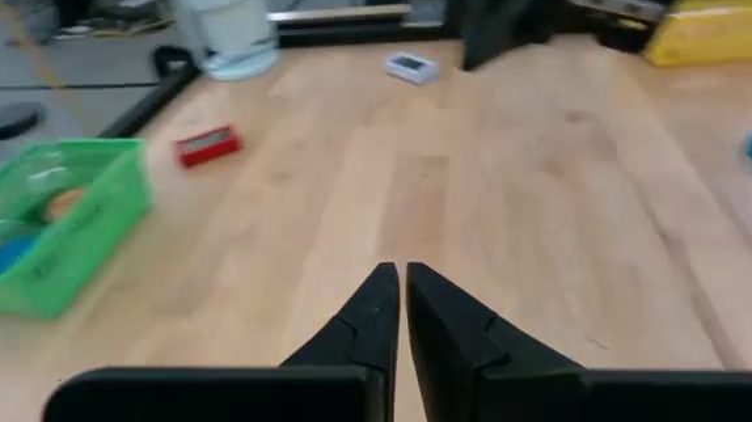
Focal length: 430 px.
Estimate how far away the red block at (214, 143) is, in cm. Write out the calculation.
Actual span ~ 6.2 cm
Endpoints: (177, 156), (239, 136)
Span in the image = sqrt((239 - 177)**2 + (156 - 136)**2) = 65 px
Depth = focal length * actual span / span in the image = 430 * 6.2 / 65 = 41.0 cm
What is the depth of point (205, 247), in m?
0.32
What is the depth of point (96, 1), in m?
3.52
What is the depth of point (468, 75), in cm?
49.3
